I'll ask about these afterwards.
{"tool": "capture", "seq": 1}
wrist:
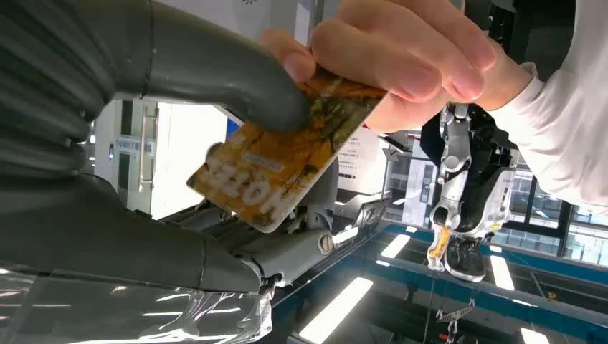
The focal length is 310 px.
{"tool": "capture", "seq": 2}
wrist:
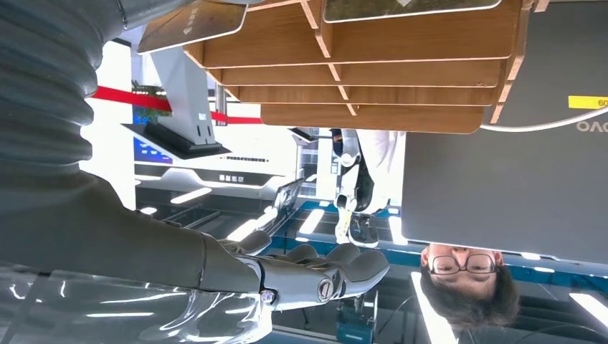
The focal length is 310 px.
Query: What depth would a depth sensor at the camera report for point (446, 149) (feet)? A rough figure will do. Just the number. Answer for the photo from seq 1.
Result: 5
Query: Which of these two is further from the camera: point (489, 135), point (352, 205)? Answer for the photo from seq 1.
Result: point (352, 205)
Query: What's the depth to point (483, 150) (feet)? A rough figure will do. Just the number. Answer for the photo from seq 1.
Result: 5
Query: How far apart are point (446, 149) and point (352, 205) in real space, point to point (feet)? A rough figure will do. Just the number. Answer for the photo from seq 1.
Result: 21
